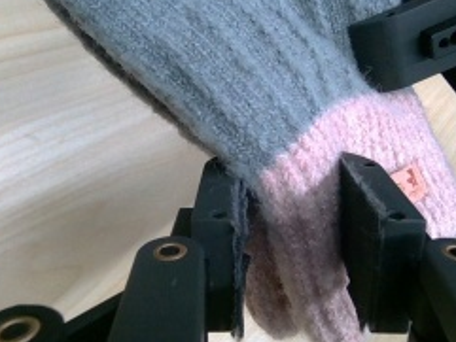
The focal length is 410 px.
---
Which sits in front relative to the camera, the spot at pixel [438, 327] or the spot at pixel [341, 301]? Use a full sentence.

Comparing how far the spot at pixel [438, 327] and the spot at pixel [341, 301] are from the camera, the nearer is the spot at pixel [438, 327].

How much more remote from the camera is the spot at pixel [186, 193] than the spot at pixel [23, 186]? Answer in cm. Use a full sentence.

The spot at pixel [186, 193] is more remote from the camera than the spot at pixel [23, 186] by 4.0 centimeters.

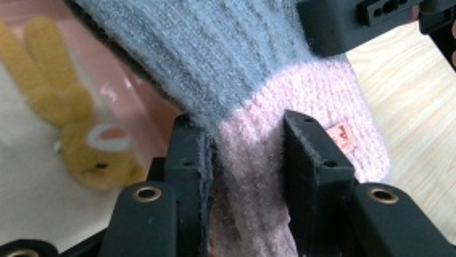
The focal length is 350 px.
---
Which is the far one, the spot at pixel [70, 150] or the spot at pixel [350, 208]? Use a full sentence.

From the camera's viewpoint, the farther of the spot at pixel [70, 150] and the spot at pixel [350, 208] is the spot at pixel [70, 150].

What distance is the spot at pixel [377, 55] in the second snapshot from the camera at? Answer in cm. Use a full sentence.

The spot at pixel [377, 55] in the second snapshot is at a depth of 47.9 centimeters.

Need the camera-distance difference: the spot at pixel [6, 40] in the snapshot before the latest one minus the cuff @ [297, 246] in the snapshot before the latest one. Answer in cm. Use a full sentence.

From the viewpoint, the spot at pixel [6, 40] in the snapshot before the latest one is farther than the cuff @ [297, 246] in the snapshot before the latest one by approximately 15.4 centimeters.

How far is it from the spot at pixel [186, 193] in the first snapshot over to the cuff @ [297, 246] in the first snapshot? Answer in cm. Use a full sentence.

A string stretched from the spot at pixel [186, 193] in the first snapshot to the cuff @ [297, 246] in the first snapshot would measure 17.2 centimeters.

